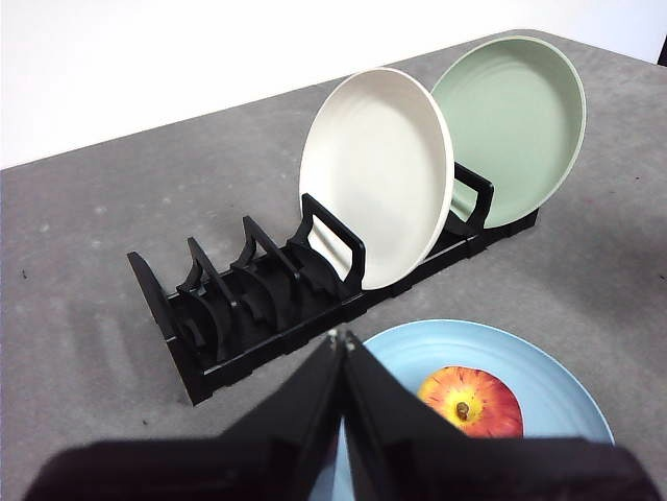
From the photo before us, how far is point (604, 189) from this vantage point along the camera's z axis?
0.58 metres

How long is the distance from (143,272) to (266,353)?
0.397 ft

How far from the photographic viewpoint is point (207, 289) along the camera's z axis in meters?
0.45

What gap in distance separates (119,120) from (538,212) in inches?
24.75

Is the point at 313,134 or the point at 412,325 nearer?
the point at 412,325

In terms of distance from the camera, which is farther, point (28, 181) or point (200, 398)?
point (28, 181)

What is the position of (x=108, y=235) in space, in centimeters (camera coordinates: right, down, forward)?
(-27.2, -1.9, 55.6)

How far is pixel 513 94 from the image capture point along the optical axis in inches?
19.96

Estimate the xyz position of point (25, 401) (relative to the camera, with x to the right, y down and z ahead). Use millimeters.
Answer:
(-258, 123, 388)

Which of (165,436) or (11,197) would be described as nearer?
(165,436)

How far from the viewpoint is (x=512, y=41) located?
492 millimetres

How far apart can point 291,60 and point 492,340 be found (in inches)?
25.54

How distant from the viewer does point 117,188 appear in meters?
0.63

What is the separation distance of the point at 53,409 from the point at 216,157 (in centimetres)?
40.9

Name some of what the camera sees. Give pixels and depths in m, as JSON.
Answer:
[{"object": "apple", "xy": [471, 401], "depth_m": 0.305}]

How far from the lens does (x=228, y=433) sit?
3.19 inches

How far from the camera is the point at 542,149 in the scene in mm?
476

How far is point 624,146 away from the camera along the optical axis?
65.8 cm
